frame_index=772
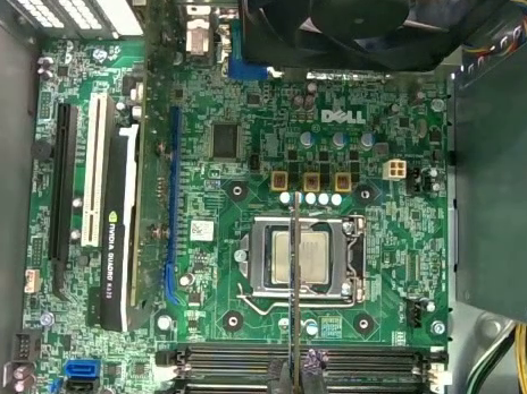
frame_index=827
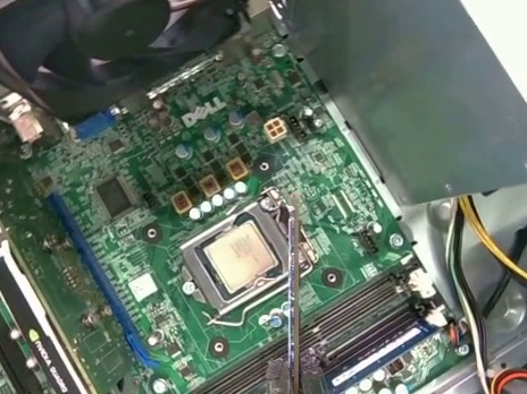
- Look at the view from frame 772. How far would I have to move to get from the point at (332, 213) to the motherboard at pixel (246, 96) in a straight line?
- 8.6 centimeters.
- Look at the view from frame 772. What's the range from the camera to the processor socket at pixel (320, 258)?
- 25.5 centimeters.
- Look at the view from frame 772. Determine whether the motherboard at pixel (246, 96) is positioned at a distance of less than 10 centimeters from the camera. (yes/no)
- No.
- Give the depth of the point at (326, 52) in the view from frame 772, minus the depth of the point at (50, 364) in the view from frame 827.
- 3.6 centimeters.
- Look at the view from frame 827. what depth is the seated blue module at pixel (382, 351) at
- 23.9 centimeters.
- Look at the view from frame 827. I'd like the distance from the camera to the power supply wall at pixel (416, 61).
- 16.6 centimeters.
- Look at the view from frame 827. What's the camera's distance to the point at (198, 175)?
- 26.2 centimeters.
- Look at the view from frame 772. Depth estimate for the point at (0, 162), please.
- 23.8 centimeters.
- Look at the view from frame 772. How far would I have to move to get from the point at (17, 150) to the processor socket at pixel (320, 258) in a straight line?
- 18.1 centimeters.
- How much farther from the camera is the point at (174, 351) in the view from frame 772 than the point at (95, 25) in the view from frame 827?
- 8.5 centimeters.
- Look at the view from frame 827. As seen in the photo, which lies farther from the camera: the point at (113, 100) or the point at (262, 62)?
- The point at (262, 62).
